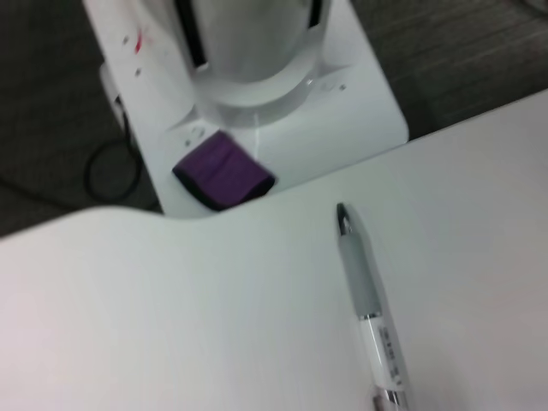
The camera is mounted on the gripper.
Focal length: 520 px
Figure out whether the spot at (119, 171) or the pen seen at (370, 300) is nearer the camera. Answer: The pen seen at (370, 300).
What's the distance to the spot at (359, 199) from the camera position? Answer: 25.7 cm.
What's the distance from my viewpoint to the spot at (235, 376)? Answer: 23.8 cm.
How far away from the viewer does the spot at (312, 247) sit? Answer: 25.2 cm.
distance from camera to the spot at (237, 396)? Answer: 23.6 cm.
